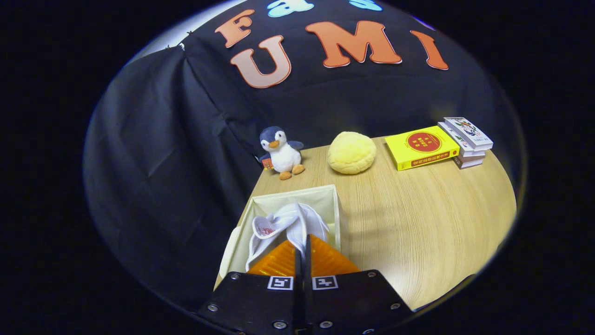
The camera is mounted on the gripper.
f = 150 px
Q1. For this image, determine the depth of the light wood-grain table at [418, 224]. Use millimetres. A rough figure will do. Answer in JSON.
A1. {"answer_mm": 284}

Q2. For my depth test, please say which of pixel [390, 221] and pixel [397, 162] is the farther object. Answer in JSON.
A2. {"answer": "pixel [397, 162]"}

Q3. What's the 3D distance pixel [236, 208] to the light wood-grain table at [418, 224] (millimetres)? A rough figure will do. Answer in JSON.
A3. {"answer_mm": 1049}

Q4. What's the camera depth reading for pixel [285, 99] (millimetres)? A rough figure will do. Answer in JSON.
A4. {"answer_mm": 670}

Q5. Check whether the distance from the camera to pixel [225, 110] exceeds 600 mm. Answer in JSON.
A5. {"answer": true}

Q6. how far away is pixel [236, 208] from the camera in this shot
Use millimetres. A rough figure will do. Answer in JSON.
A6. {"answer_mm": 989}

